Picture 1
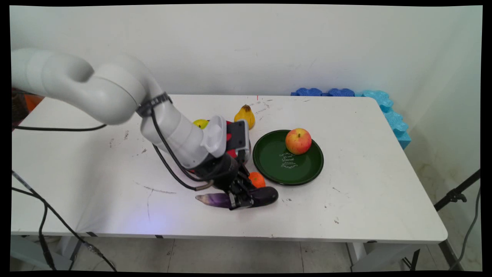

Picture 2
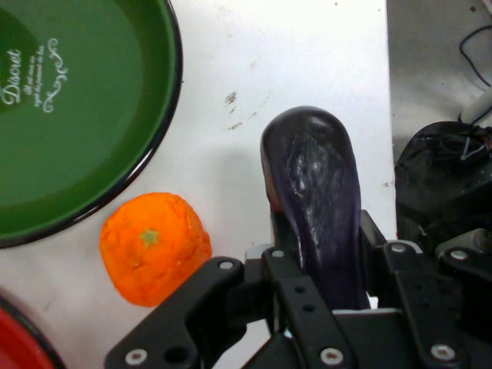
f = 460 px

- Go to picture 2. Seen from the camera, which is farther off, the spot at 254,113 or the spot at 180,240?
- The spot at 254,113
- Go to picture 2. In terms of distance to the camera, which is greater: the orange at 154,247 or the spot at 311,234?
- The orange at 154,247
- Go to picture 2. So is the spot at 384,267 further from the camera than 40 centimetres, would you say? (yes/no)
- No
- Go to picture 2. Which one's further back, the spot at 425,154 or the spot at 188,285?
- The spot at 425,154
